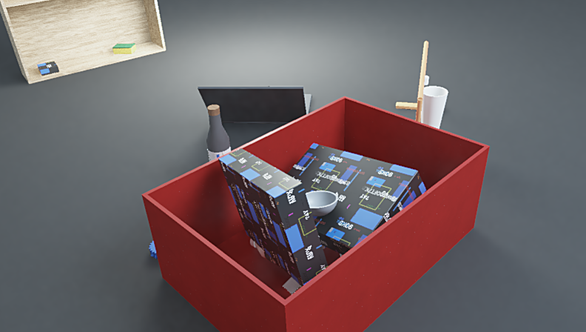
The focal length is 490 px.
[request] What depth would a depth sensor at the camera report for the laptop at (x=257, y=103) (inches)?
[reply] 61
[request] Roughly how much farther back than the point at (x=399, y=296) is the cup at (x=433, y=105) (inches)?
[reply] 16
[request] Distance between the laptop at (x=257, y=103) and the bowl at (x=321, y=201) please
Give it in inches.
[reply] 24
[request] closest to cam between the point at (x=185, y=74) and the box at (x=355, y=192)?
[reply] box at (x=355, y=192)
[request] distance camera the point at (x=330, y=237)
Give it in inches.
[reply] 37
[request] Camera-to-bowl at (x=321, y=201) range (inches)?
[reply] 40
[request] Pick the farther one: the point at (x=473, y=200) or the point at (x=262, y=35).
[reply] point at (x=262, y=35)
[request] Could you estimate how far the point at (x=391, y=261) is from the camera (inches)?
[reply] 35
